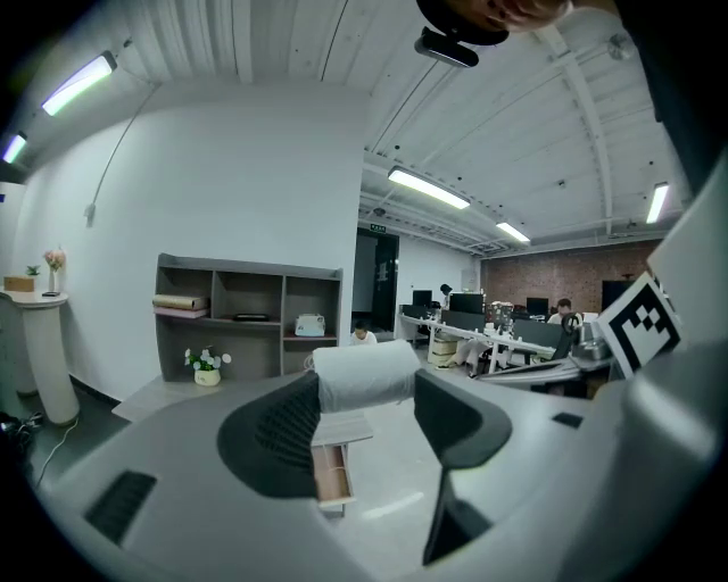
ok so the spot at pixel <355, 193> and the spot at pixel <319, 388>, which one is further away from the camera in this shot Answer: The spot at pixel <355, 193>.
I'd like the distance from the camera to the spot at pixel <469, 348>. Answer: 2536 millimeters.
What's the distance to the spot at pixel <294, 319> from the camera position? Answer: 794 millimeters.
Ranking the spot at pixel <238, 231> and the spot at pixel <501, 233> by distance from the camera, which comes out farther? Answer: The spot at pixel <501, 233>.
